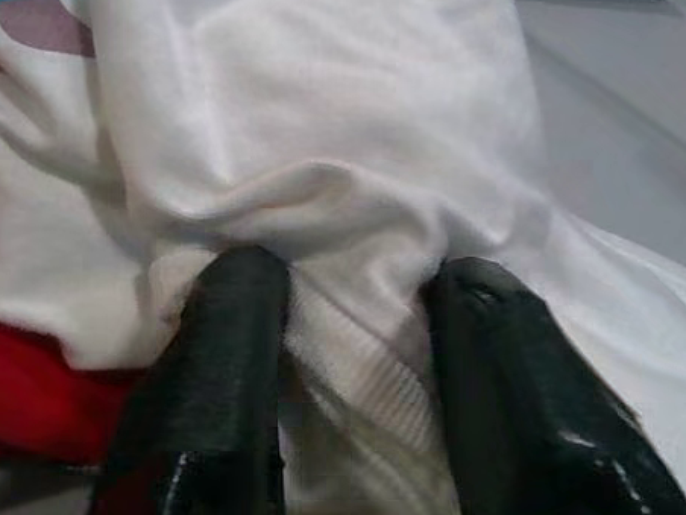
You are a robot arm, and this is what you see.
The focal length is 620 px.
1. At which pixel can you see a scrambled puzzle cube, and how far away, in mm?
I can't see the scrambled puzzle cube here.
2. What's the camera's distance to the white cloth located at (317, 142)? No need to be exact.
102 millimetres
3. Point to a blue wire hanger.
This image doesn't seem to have a blue wire hanger in it.
